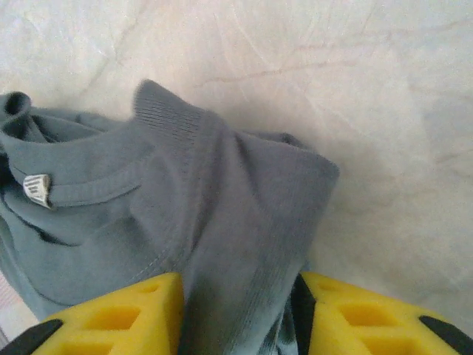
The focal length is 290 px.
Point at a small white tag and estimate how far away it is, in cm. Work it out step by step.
Pixel: (37, 188)
Edges: (35, 175), (37, 204)
Size in pixels = √((37 − 35)² + (204 − 175)²) = 29 px
Actual size ≈ 1.5 cm
Distance = focal length × actual size ÷ size in pixels = 290 × 1.5 ÷ 29 = 15.0 cm
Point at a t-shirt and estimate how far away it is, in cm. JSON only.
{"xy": [236, 214], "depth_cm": 8.9}
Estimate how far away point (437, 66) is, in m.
0.080
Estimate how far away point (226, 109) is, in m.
0.127
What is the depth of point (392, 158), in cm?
9.0
